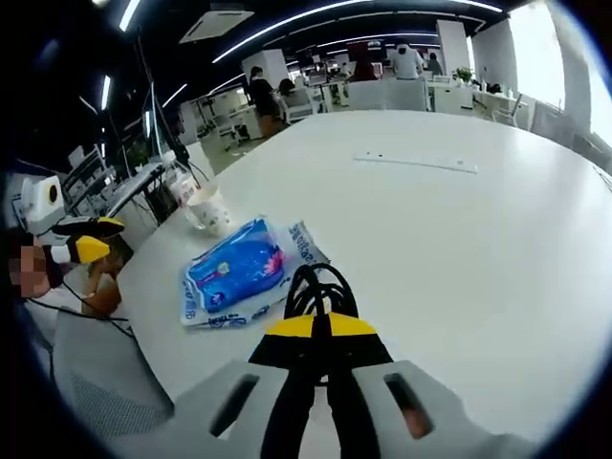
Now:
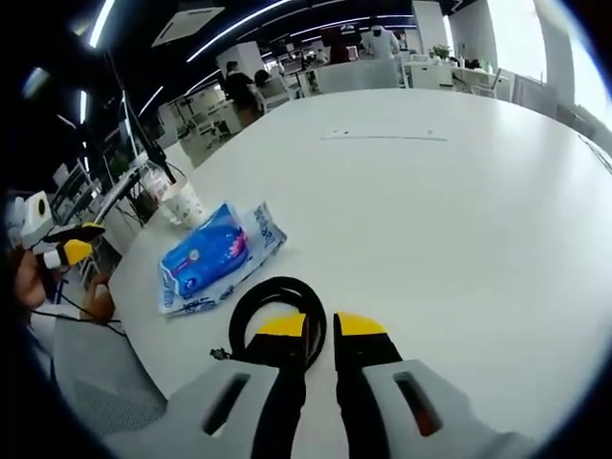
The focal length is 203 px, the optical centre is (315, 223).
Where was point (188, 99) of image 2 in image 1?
[210, 100]
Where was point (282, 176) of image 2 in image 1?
[315, 194]
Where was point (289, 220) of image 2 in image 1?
[325, 242]
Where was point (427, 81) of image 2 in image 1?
[449, 103]
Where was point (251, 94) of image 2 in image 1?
[274, 101]
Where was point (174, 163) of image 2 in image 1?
[196, 163]
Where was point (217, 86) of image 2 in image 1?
[240, 90]
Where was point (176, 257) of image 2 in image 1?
[203, 269]
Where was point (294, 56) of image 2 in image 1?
[318, 68]
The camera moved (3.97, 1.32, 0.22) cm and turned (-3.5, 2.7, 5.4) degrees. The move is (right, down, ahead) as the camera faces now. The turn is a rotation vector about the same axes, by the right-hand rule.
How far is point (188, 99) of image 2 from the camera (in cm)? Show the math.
In image 1: (210, 100)
Lens distortion: too large to triangulate
Estimated depth ≈ 354.7 cm
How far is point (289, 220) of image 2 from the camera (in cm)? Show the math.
In image 1: (325, 242)
Lens distortion: small
Corrected for the turn = (325, 242) rotated by (3.5, -2.7, -5.4) degrees = (317, 229)
Disparity in x = 317 - 289 = 28 px
Pixels from centre = 317 - 315 = 2 px
Depth = (focal length · move right - pixels from centre · move ahead) / disparity = (203 · 3.97 - 2 · 0.22) / 28 = (805.91 - 0.44) / 28 = 805.47 / 28 = 28.8 cm
